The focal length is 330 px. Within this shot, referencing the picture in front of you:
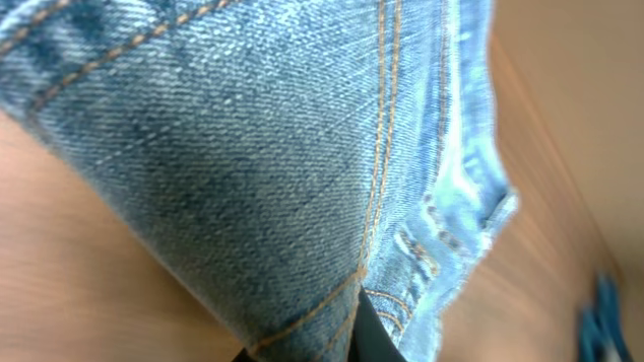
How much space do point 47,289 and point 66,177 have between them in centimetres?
3.9

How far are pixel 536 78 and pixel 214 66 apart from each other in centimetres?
42.3

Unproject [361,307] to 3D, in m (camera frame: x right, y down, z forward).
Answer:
(0.009, 0.029, 0.074)

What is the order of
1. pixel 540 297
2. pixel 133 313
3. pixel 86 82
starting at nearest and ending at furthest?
pixel 86 82
pixel 133 313
pixel 540 297

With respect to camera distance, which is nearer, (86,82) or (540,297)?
(86,82)

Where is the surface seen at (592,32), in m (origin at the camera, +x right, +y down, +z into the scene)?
(0.258, -0.141, 0.309)

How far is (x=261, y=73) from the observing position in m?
0.09

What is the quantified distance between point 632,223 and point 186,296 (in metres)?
0.80

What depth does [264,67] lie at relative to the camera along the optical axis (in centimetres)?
9.1

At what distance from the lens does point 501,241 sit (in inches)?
14.08

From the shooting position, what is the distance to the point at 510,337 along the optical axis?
37.6 centimetres

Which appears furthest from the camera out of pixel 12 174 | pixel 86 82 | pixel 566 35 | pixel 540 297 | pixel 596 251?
pixel 596 251

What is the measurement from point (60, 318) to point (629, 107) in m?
0.53

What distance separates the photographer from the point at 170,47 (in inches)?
2.95

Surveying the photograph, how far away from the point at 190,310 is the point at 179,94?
0.10 meters

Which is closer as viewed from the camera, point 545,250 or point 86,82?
point 86,82

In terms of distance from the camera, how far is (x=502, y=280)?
360 mm

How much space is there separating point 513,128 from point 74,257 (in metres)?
0.42

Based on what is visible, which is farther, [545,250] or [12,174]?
[545,250]

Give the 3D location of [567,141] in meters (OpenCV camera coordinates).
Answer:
(0.353, -0.057, 0.467)

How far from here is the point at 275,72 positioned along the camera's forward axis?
94 mm

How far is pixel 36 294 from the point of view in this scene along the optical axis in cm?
11.1

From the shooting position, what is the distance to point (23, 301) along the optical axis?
11.0 cm
